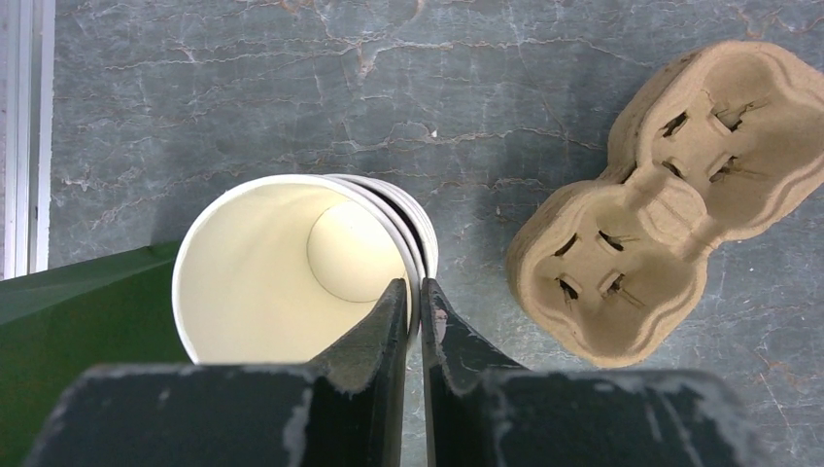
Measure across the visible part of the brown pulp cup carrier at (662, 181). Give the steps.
Real size ≈ 9.7 cm
Edge pixels: (611, 130), (722, 241)
Apparent size = √((722 − 611)² + (241 − 130)²) = 157 px
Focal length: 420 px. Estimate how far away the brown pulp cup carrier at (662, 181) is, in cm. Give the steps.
Distance = focal length × real size / apparent size = 420 × 9.7 / 157 = 25.9 cm
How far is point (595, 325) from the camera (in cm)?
29.0
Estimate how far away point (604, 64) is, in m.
0.32
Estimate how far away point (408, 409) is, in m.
0.36
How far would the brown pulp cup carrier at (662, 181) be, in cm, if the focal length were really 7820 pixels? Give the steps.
Distance = focal length × real size / apparent size = 7820 × 9.7 / 157 = 483.1 cm
